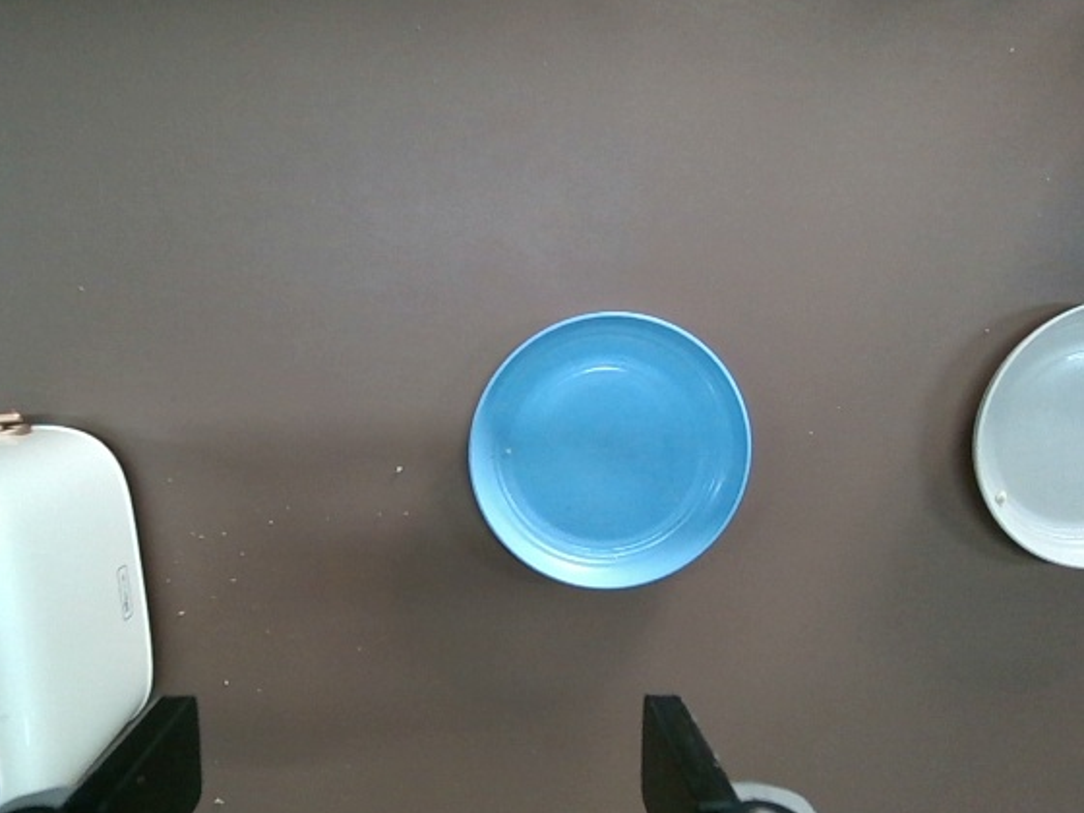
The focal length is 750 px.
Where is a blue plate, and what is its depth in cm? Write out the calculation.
Location: (612, 436)
Opposite edges: (511, 549), (709, 351)
Apparent size = √((709 - 511)² + (549 - 351)²) = 280 px
True size ≈ 19.6 cm
Depth = focal length · true size / apparent size = 750 · 19.6 / 280 = 52.5 cm
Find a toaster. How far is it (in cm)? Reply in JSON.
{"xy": [6, 521], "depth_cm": 40.2}
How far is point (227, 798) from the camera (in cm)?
58.7
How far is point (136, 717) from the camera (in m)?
0.560
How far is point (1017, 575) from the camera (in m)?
0.568
